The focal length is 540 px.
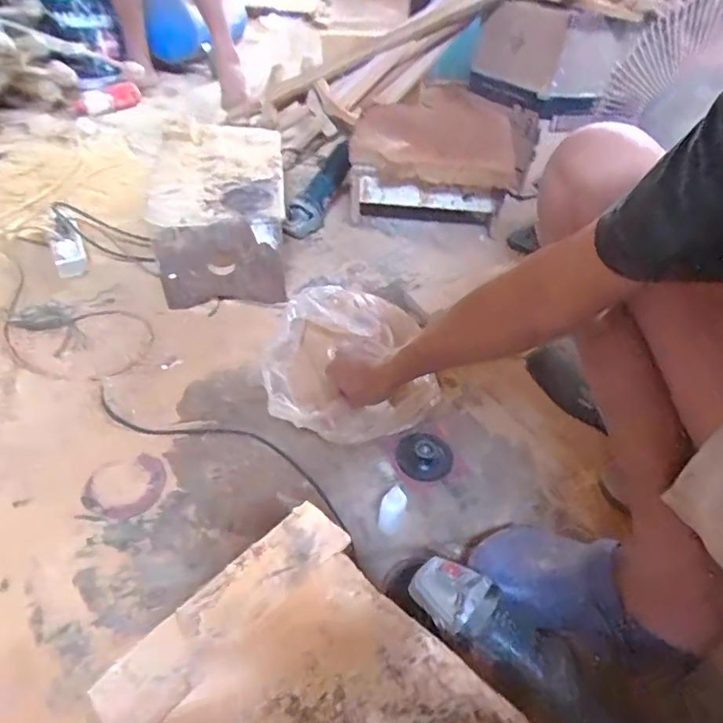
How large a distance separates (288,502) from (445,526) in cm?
21.5

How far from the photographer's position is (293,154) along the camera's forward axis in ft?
4.699

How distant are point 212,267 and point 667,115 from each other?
2.368 ft

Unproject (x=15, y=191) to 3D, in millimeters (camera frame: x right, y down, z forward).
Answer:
(-837, -411, 1305)

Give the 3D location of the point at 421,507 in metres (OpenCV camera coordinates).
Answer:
(0.083, 0.203, 0.748)

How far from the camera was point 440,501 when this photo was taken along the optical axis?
2.487 feet

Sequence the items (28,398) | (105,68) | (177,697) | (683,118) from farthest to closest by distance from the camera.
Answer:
(105,68), (28,398), (683,118), (177,697)

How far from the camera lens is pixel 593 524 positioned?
0.729 metres

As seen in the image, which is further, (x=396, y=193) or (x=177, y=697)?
(x=396, y=193)

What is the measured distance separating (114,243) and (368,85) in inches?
29.14

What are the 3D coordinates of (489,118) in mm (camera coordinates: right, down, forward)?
(292, -555, 1230)

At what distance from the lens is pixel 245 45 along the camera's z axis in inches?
84.60

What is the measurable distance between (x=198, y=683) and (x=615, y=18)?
1.350 metres

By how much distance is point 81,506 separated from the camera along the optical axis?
724 mm

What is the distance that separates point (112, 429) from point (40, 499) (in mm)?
132

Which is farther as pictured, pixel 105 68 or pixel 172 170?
pixel 105 68

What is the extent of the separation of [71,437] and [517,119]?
111.6cm

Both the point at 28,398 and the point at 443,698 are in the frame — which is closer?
the point at 443,698

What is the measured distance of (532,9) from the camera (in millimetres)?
1256

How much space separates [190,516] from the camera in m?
0.702

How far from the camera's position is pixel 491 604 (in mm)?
561

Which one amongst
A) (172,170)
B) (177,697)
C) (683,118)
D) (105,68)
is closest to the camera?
(177,697)

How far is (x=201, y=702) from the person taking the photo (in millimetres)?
419
